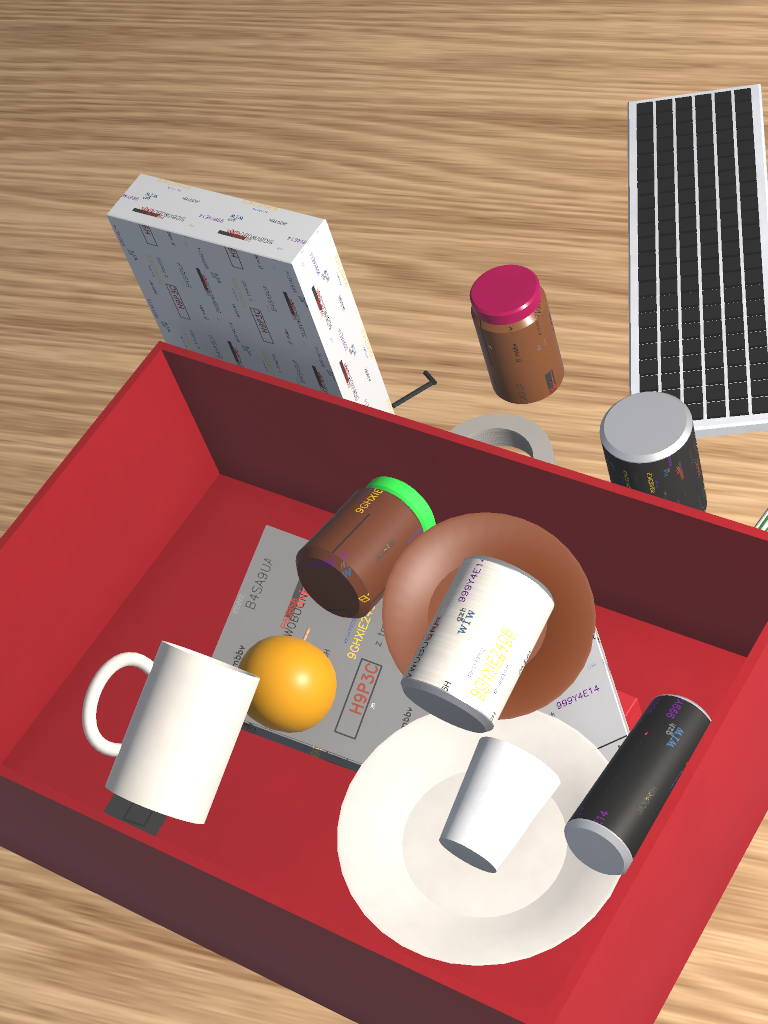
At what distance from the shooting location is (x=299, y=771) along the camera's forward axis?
1604 millimetres

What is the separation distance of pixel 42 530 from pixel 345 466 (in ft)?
0.836

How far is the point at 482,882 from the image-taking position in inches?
56.48

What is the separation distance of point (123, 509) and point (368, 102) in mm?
612

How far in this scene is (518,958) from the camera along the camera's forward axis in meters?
1.376

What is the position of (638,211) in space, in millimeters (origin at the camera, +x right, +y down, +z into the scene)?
(238, -281, 1888)

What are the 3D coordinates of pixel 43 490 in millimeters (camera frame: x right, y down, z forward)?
(-275, -17, 1629)

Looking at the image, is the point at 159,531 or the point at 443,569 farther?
the point at 159,531

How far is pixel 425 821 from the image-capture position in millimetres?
1469

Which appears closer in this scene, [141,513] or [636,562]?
[636,562]

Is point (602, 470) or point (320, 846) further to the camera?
point (602, 470)

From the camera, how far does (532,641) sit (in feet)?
4.754

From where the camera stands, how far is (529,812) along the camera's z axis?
55.88 inches

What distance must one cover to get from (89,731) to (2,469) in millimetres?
523

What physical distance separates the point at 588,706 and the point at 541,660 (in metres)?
0.050

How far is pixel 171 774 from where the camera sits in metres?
1.411

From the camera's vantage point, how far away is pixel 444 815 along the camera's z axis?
1470 mm
